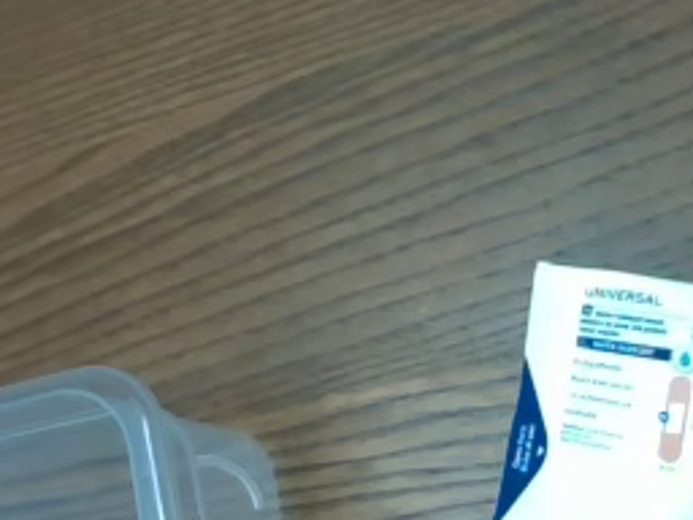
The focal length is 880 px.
Input: Determine whether the spot at (60,461) is located at a distance greater than 20 cm from the camera. True or false?
Output: true
Input: Determine whether the spot at (605,423) is located at a distance greater than 37 cm from the camera. True or false?
Output: false
Input: Determine whether the spot at (556,496) is located at a distance greater than 10 cm from the camera. True or false?
Output: true
Input: Determine whether the spot at (263,115) is located at a distance greater than 60 cm from the camera. True or false?
Output: false
